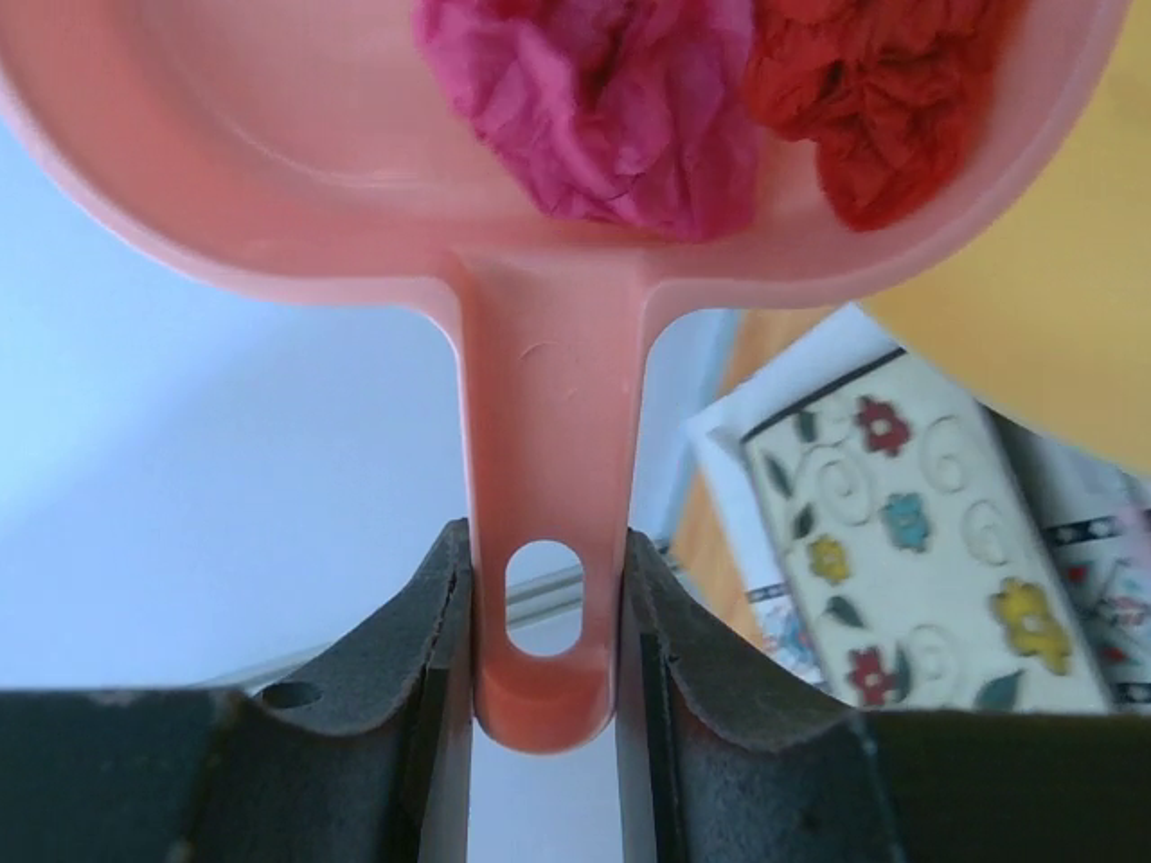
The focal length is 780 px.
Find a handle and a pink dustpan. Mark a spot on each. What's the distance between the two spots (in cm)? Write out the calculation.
Handle: pixel (549, 349), depth ≈ 10.8 cm
Pink dustpan: pixel (241, 124), depth ≈ 11.5 cm
Offset across the image ≈ 5.7 cm
Depth offset = 11.5 - 10.8 = 0.7 cm
Total distance = √(offset across the image² + depth offset²) = √(5.7² + 0.7²) = 5.7 cm
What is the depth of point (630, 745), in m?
0.100
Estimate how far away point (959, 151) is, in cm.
10.2
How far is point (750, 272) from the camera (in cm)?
10.5
